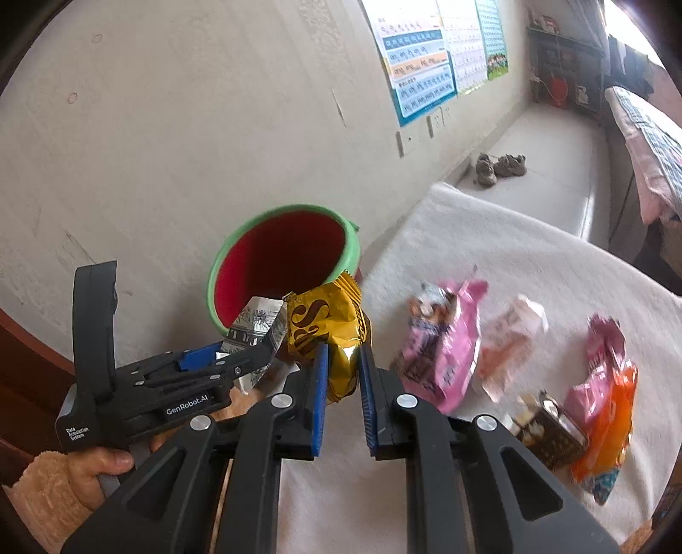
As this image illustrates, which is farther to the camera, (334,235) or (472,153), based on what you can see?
(472,153)

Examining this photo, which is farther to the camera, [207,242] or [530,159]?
[530,159]

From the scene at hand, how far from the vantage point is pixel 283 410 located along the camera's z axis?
0.074 m

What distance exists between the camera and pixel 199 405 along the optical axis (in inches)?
4.84

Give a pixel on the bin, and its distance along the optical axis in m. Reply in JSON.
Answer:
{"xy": [218, 272], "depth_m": 0.393}

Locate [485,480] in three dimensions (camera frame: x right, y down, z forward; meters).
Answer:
(0.037, 0.049, 0.045)

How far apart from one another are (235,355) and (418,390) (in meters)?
0.144

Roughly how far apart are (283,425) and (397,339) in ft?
0.686

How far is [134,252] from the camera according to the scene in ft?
1.208

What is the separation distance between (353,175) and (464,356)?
1.845 ft

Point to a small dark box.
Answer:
[550, 430]

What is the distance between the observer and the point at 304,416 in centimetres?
7.5

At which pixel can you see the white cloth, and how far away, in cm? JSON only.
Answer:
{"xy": [512, 239], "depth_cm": 28.1}

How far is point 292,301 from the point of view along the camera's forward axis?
0.140m

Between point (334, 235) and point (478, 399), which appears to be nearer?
point (478, 399)

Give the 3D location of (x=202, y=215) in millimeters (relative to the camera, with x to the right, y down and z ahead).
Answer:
(-264, -137, 434)

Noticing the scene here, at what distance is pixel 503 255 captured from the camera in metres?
0.275

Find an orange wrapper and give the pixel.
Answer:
(605,426)

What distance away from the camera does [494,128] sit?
1038mm

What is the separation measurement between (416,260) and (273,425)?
11.01 inches

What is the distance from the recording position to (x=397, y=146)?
67.9cm
